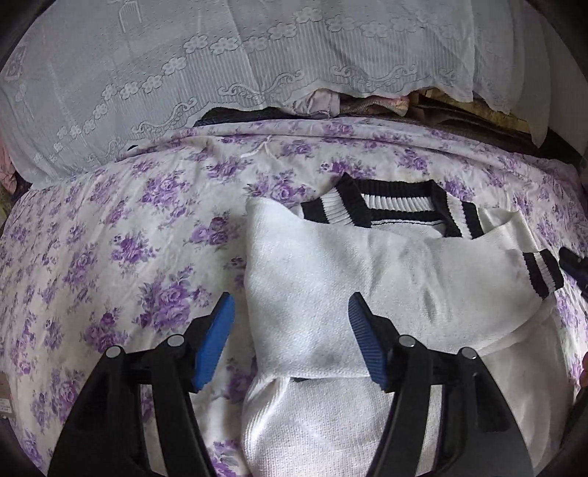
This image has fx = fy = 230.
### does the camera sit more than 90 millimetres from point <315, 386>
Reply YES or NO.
YES.

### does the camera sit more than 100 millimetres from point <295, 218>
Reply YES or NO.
YES.

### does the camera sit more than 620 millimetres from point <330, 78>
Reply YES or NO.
NO.

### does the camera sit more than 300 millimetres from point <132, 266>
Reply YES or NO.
NO.

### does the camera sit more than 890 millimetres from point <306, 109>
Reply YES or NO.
NO.

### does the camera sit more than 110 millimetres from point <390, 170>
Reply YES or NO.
YES.

